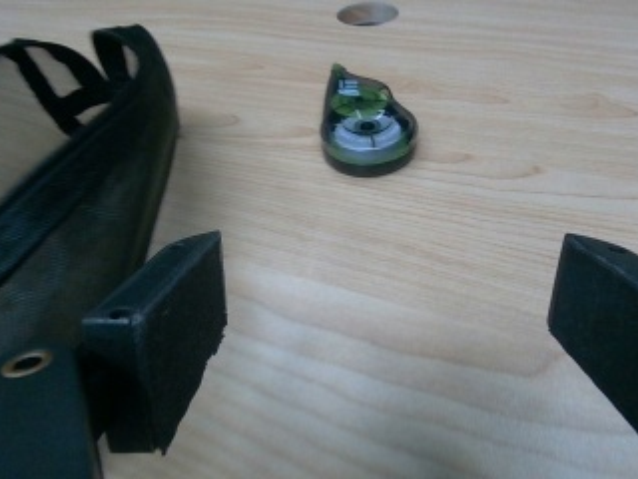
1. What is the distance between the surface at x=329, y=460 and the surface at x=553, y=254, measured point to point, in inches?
Approximately 5 in
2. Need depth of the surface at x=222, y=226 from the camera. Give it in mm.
Approximately 200 mm
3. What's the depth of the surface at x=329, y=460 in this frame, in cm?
Approximately 13 cm
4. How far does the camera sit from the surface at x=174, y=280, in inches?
Approximately 3 in
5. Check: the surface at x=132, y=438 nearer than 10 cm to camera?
Yes
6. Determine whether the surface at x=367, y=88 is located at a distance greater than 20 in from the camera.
No
